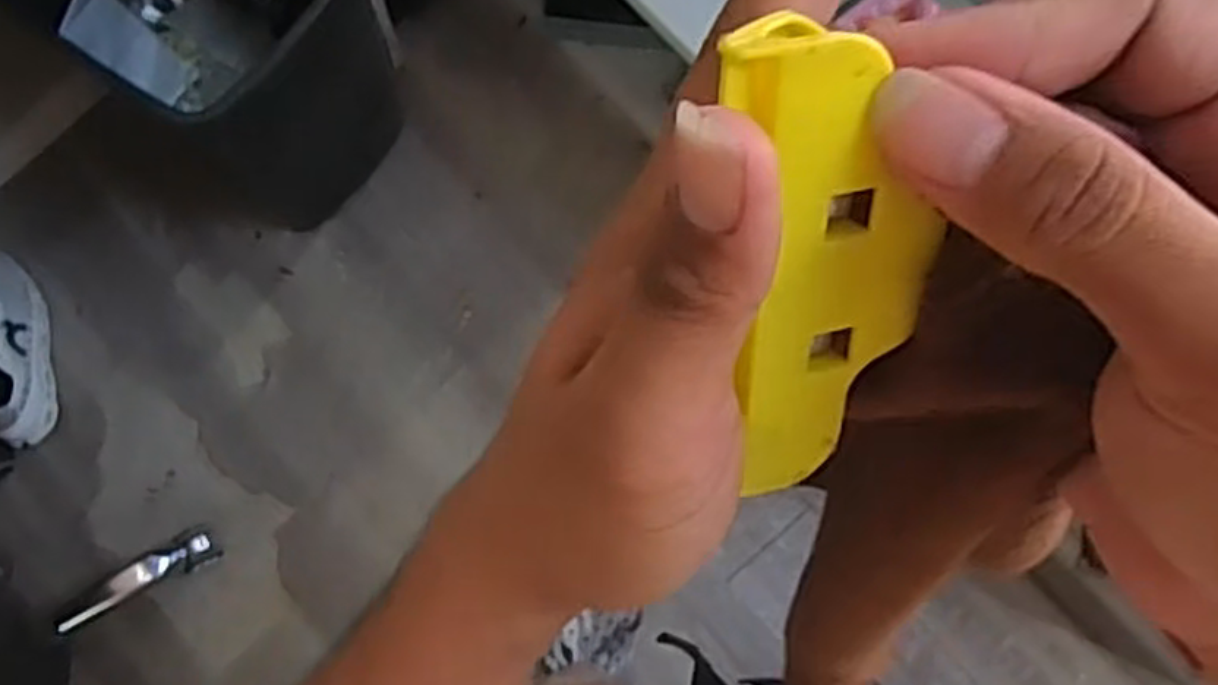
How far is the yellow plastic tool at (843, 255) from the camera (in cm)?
19.6
